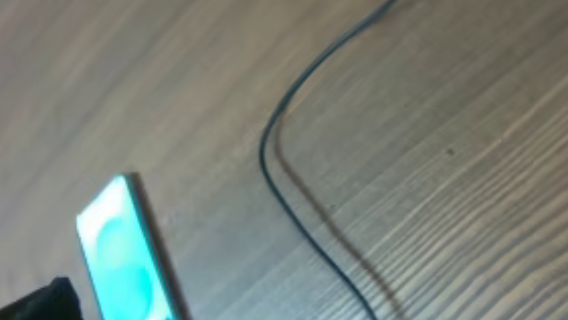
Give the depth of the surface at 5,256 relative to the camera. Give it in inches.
26.0 inches

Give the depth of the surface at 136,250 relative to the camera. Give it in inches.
21.1 inches

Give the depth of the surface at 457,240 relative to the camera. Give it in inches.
14.7 inches

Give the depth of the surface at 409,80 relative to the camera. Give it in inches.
16.2 inches

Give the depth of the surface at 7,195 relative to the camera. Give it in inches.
26.7 inches

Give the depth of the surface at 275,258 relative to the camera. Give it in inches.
18.0 inches

